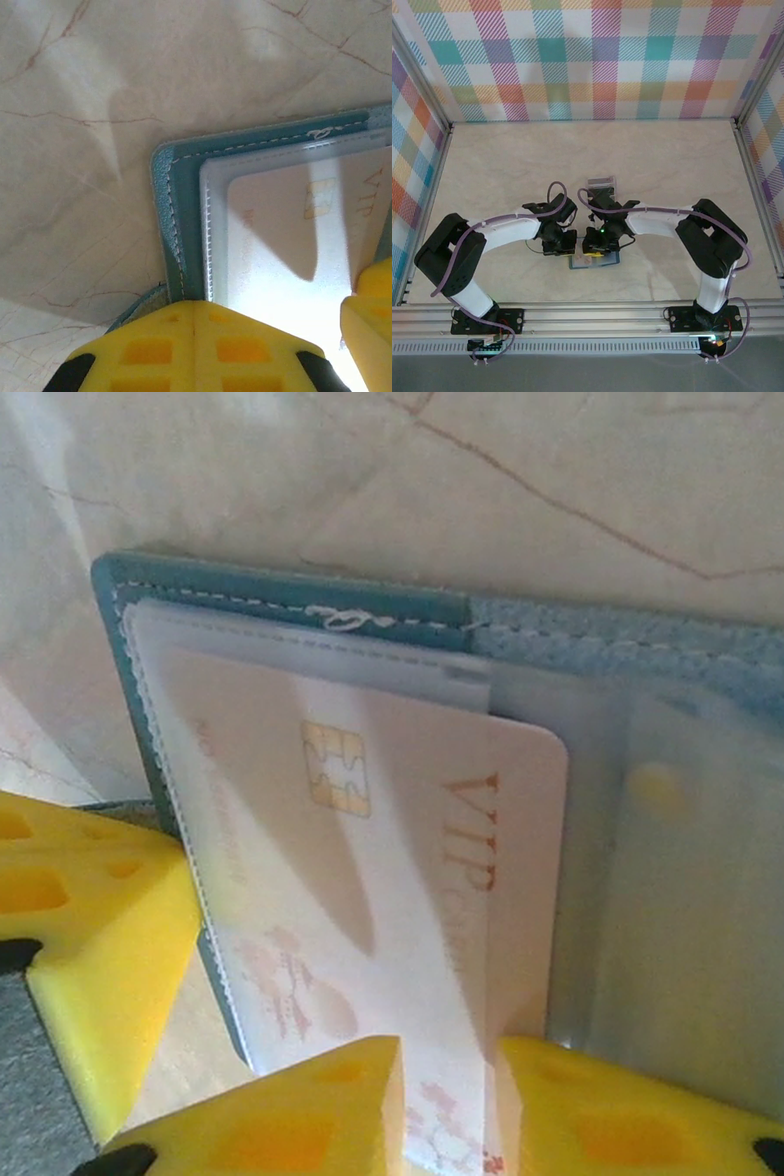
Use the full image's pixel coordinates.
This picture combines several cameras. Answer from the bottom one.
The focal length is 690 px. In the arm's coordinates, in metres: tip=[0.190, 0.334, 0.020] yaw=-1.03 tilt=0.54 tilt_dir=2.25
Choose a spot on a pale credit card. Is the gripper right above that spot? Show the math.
Pale credit card: at (396, 845)
Spot straight below the gripper: (462, 1054)
Gap right in the image ≈ -0.009 m
Gap up in the image ≈ 0.032 m
Image right, in the arm's axes = (cos(yaw), sin(yaw)) = (cos(-1.03), sin(-1.03)) = (0.515, -0.857)
Image up, in the arm's axes = (-sin(yaw), cos(yaw)) = (0.857, 0.515)
Move = gap right × image right + gap up × image up = -0.009 × (0.515, -0.857) + 0.032 × (0.857, 0.515) = (0.023, 0.024) m
Goal = tip + move = (0.190, 0.334) + (0.023, 0.024) = (0.213, 0.358) m
Distance to move = √(0.023² + 0.024²) = 0.033 m
Lined up (within 0.02 m)? 0.033 ≥ 0.02, so no
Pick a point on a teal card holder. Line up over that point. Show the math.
Teal card holder: at (727, 654)
Spot straight below the gripper: (462, 1054)
Gap right in the image ≈ 0.023 m
Gap up in the image ≈ 0.060 m
Image right, in the arm's axes = (cos(yaw), sin(yaw)) = (cos(-1.03), sin(-1.03)) = (0.515, -0.857)
Image up, in the arm's axes = (-sin(yaw), cos(yaw)) = (0.857, 0.515)
Move = gap right × image right + gap up × image up = 0.023 × (0.515, -0.857) + 0.060 × (0.857, 0.515) = (0.063, 0.011) m
Goal = tip + move = (0.190, 0.334) + (0.063, 0.011) = (0.253, 0.345) m
Distance to move = √(0.063² + 0.011²) = 0.064 m
Lined up before the move (within 0.02 m)? 0.064 ≥ 0.02, so no
